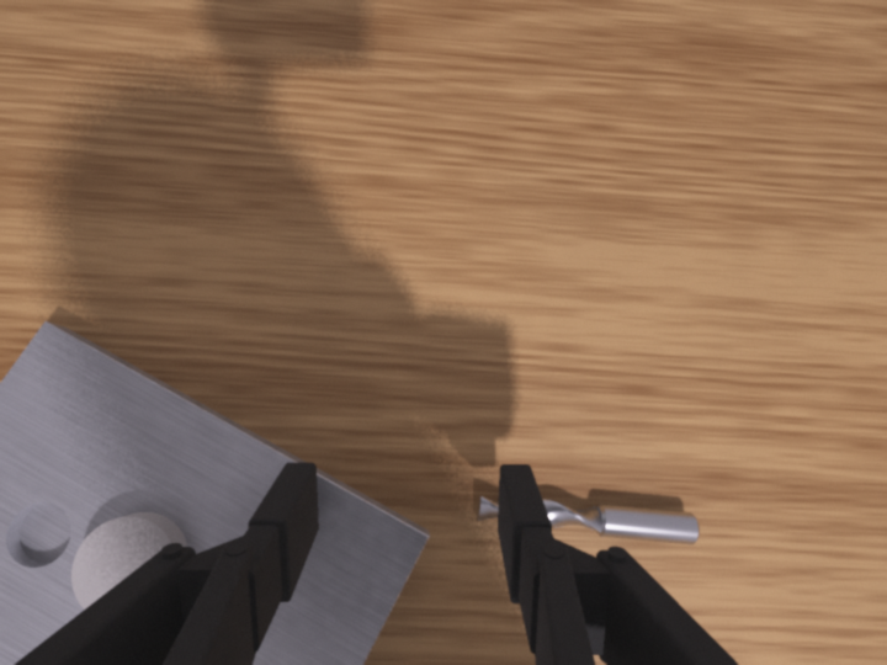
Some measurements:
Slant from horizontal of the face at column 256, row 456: 0°
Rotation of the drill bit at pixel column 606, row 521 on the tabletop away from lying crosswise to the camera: 6°
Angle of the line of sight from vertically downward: 11°
